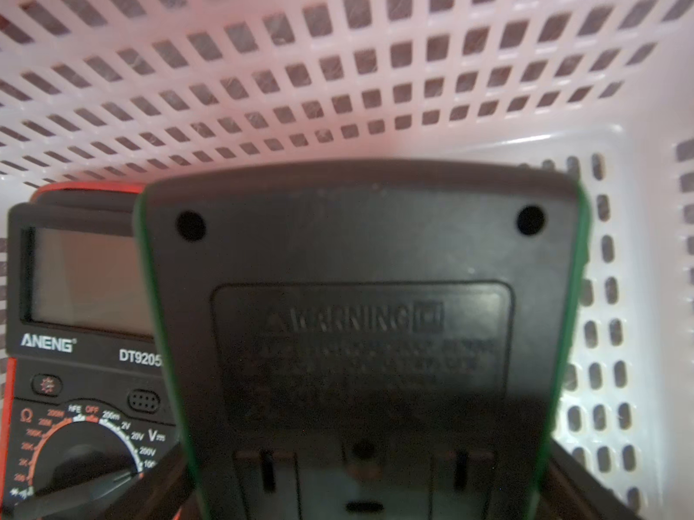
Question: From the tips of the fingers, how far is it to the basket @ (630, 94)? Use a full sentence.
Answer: The straight-line distance between the gripper tips and the basket @ (630, 94) is 0.137 meters.

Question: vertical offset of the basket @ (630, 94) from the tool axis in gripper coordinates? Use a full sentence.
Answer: The up/down offset of the basket @ (630, 94) from the tool axis, in the end effector's frame, is 0.089 meters up.

